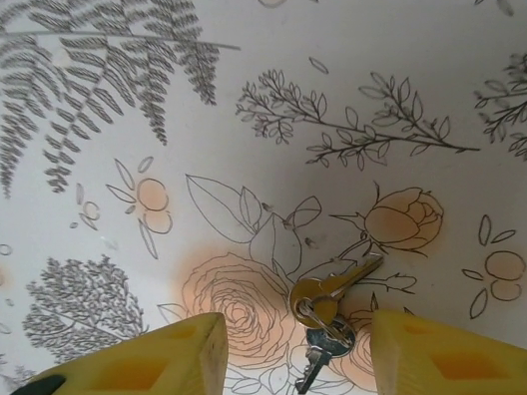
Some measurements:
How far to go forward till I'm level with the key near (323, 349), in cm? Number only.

1.0

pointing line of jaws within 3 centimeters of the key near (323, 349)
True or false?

True.

